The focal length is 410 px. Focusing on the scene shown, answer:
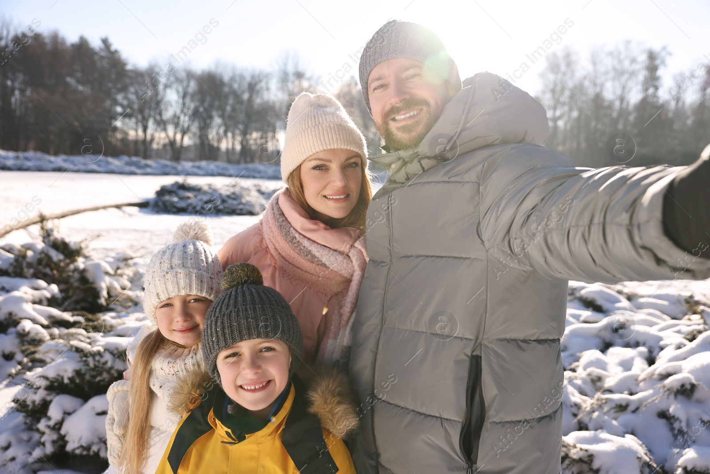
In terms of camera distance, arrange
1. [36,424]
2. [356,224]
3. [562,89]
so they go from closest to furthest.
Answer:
1. [356,224]
2. [36,424]
3. [562,89]

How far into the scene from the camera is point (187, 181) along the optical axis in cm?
981

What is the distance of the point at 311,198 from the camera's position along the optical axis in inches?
78.6

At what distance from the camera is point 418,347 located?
140 centimetres

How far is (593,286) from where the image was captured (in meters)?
4.21

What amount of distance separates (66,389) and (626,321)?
432 centimetres

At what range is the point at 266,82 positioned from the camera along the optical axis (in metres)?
23.4

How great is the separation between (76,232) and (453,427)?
614cm

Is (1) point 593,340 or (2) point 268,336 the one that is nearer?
(2) point 268,336

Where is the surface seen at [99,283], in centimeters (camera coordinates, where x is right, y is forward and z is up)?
(-260, 416, -47)

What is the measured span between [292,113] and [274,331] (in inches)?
48.1

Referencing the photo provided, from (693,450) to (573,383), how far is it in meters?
0.71

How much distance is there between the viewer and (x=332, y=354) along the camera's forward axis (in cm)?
179

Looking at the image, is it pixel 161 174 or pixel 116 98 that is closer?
pixel 161 174

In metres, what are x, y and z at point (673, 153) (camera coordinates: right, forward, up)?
(10.41, 13.36, 2.72)

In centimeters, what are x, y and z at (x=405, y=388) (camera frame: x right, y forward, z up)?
(17, 142, -52)

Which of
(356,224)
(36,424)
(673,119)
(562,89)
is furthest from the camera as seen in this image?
(562,89)

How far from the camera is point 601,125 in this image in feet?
54.3

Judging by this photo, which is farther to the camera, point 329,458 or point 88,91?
point 88,91

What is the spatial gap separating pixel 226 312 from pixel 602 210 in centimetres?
126

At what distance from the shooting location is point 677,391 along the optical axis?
8.31 feet

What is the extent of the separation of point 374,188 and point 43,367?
2.79 m

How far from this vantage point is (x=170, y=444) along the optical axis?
59.5 inches
